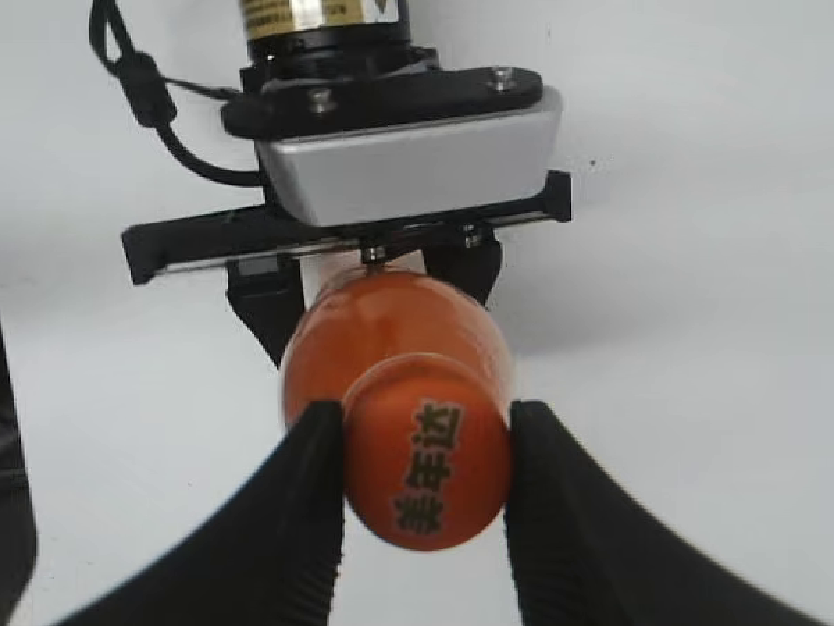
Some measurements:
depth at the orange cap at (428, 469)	107 millimetres.
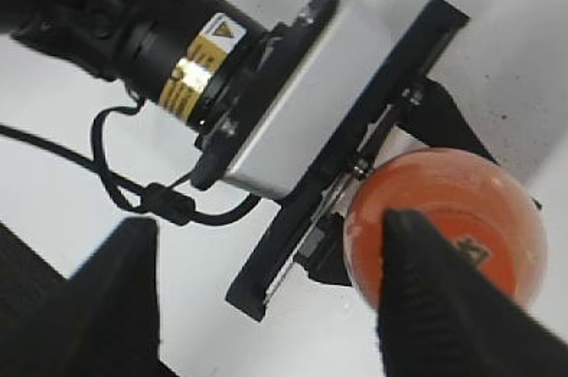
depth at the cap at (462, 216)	162 millimetres.
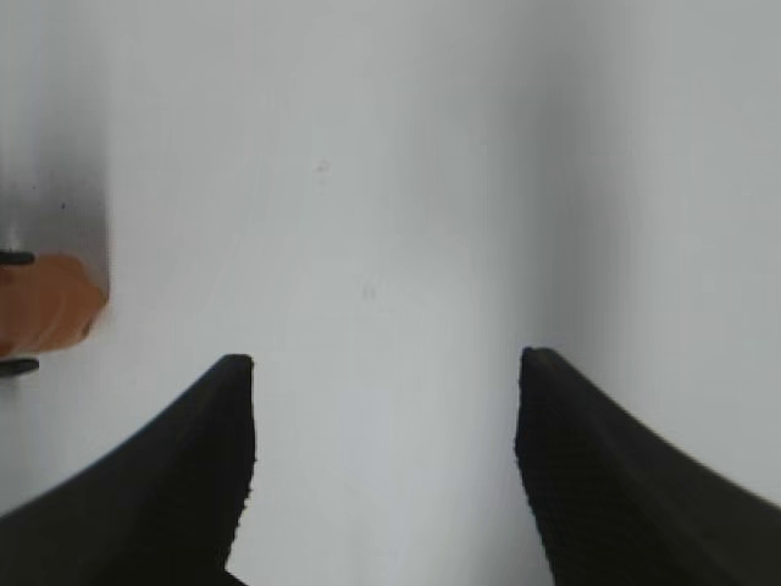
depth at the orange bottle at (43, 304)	344 millimetres.
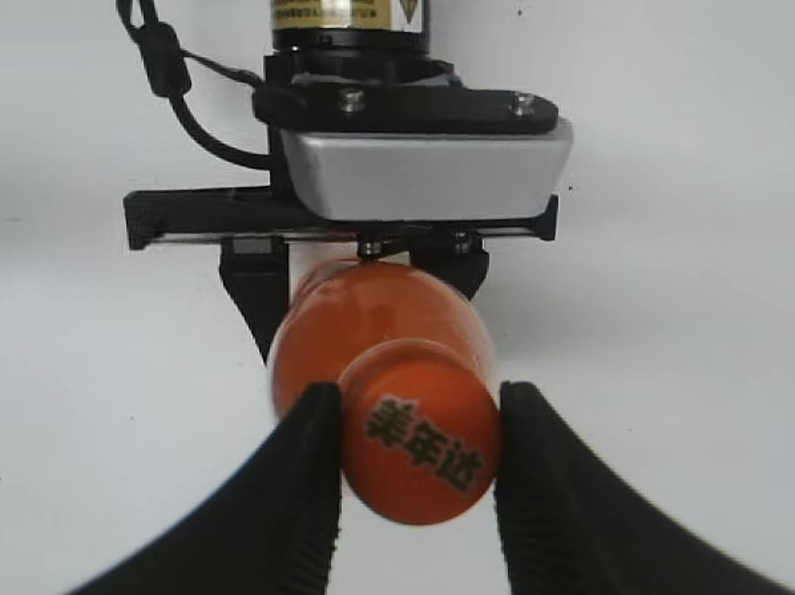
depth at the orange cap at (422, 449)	107 millimetres.
